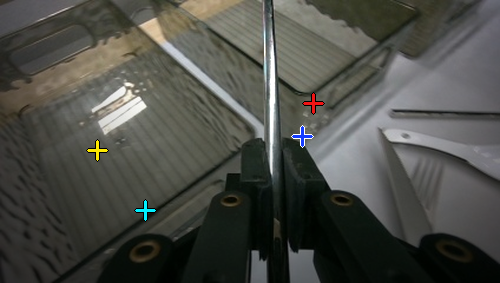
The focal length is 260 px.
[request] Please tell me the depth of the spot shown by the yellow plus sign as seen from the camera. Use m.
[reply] 0.254 m
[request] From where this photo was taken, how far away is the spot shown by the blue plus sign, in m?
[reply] 0.229 m
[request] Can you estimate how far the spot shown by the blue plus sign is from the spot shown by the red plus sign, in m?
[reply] 0.042 m
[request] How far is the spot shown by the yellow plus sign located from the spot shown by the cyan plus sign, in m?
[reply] 0.089 m
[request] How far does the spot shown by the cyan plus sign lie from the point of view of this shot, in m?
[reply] 0.218 m
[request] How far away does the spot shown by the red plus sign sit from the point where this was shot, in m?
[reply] 0.194 m
